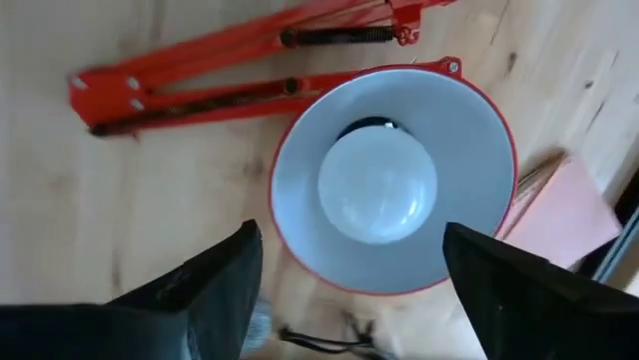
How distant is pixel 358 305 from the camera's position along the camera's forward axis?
35.1 centimetres

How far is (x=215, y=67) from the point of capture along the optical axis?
21.9 centimetres

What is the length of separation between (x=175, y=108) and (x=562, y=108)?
344 mm

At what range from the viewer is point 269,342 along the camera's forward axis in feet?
1.129

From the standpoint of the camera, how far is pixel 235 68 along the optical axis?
0.811 ft

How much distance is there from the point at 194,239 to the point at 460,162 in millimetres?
234

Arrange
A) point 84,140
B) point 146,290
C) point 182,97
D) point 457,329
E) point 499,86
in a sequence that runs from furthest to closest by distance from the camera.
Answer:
point 457,329 > point 499,86 > point 84,140 > point 182,97 > point 146,290

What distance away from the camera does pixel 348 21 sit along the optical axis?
20.5cm

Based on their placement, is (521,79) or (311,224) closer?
(311,224)

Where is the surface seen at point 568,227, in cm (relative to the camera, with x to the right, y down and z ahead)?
(26.4, 4.9, 34.6)

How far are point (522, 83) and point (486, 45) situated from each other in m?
0.053

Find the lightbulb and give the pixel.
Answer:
(377, 188)

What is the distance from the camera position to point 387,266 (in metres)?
0.177

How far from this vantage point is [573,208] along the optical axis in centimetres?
33.8

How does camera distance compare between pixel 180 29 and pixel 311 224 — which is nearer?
pixel 311 224

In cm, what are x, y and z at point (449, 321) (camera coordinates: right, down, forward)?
(15.1, 16.7, 38.6)

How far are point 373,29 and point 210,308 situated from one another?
19.3cm

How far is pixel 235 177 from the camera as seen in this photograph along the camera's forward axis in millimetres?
278
